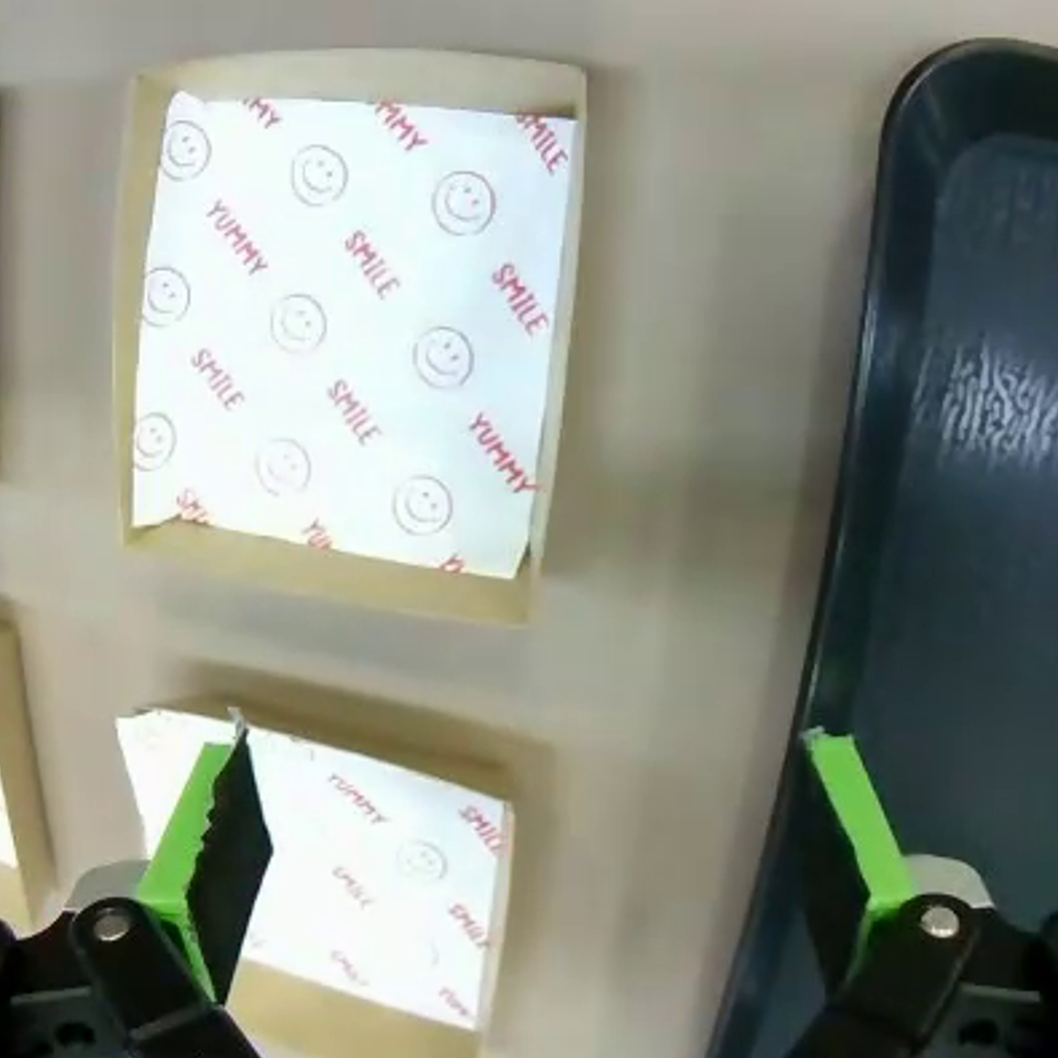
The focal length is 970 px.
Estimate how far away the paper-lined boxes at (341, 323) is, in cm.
28.0
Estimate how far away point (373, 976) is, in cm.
33.7
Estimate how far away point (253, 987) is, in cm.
34.5
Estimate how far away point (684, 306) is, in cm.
25.1
